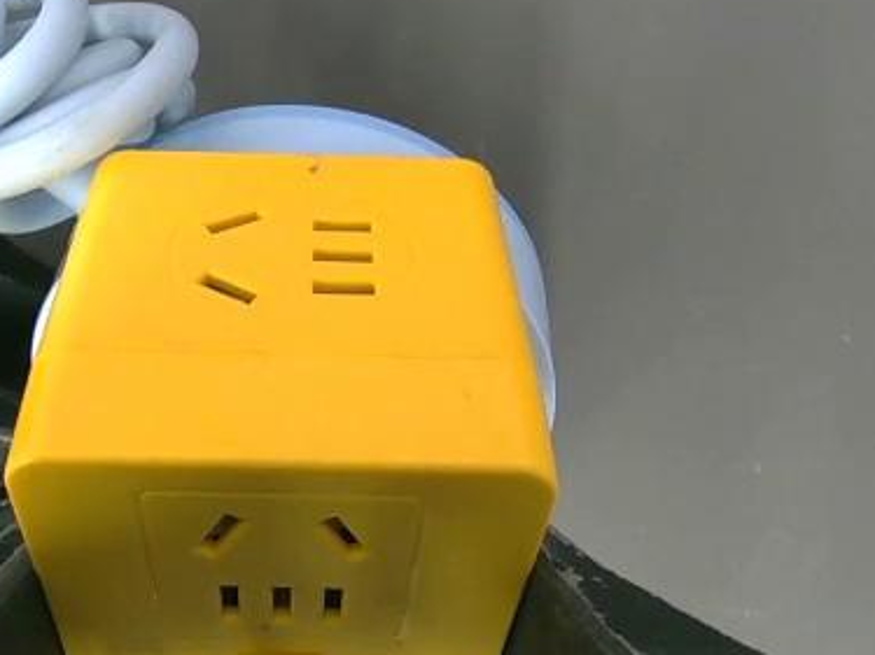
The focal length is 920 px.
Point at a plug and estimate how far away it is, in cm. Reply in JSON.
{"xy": [283, 469], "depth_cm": 9.1}
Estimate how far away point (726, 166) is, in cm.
20.4
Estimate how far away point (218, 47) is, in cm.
22.8
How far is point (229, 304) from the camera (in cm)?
10.4
